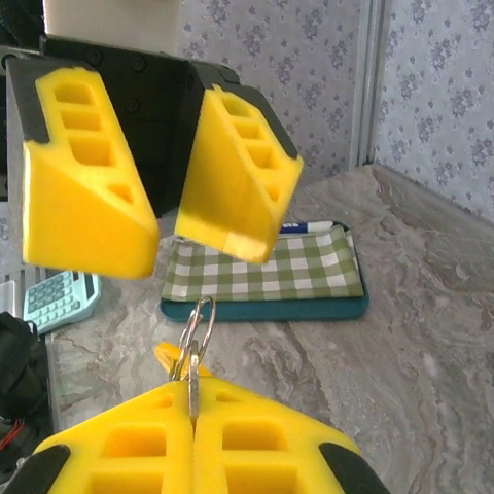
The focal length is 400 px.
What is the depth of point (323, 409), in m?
0.466
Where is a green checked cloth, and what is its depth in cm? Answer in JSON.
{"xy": [309, 265], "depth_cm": 64.1}
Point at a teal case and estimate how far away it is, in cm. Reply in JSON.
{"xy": [316, 309], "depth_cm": 57.2}
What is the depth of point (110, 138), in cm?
10.2
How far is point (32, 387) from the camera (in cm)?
50.6
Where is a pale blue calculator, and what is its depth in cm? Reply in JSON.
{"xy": [65, 298], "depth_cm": 66.2}
